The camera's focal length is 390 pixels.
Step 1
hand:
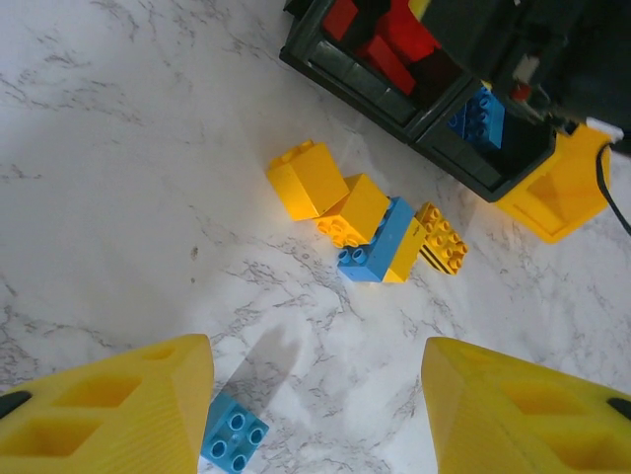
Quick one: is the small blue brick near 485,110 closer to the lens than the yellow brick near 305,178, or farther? Farther
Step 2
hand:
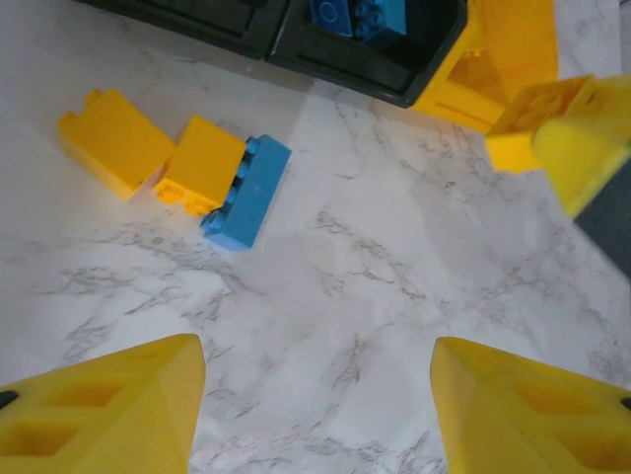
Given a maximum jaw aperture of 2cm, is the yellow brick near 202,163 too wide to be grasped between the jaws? Yes
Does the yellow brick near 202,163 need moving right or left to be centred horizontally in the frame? Right
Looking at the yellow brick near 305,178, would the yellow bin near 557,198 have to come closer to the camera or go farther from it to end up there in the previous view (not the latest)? Closer
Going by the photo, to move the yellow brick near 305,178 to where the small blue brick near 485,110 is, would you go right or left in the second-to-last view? Right
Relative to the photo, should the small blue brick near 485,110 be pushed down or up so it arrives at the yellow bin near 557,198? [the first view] Down
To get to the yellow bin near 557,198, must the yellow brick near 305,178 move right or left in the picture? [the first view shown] Right
